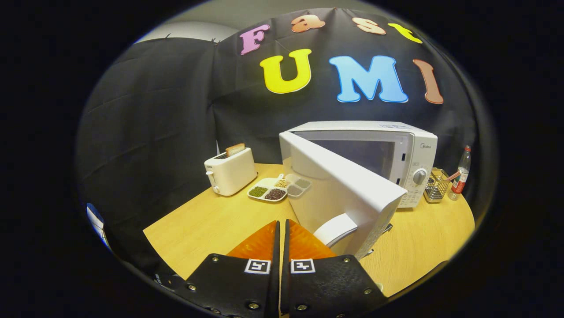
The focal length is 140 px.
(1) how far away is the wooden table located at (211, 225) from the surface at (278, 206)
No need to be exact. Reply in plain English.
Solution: A string stretched from the surface at (278, 206) to the wooden table located at (211, 225) would measure 22 cm.
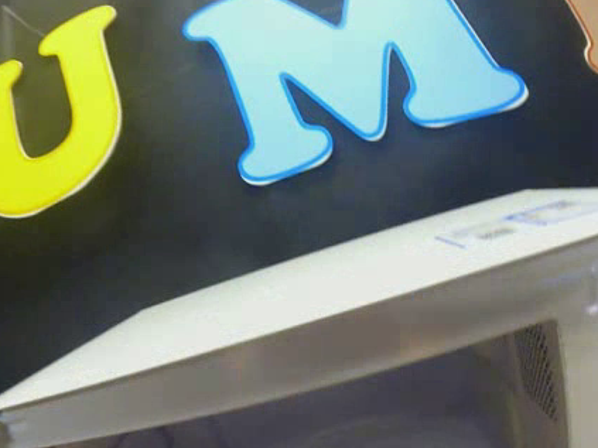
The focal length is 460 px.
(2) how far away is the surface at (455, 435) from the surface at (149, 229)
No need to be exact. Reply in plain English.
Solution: A string stretched from the surface at (149, 229) to the surface at (455, 435) would measure 43 cm.
